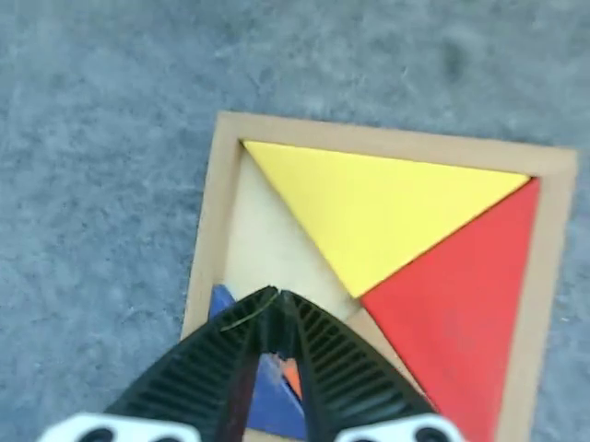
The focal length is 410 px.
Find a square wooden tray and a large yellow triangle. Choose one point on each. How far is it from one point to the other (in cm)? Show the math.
Square wooden tray: pixel (211, 199), depth ≈ 15.1 cm
Large yellow triangle: pixel (378, 206), depth ≈ 14.0 cm
Difference across the image ≈ 5.9 cm
Depth difference = 15.1 - 14.0 = 1.1 cm
Straight-line distance = √(difference across the image² + depth difference²) = √(5.9² + 1.1²) = 6.0 cm
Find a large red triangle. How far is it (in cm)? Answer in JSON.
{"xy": [452, 313], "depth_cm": 13.5}
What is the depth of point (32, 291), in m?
0.175
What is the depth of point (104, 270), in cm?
16.8
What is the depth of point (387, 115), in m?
0.149
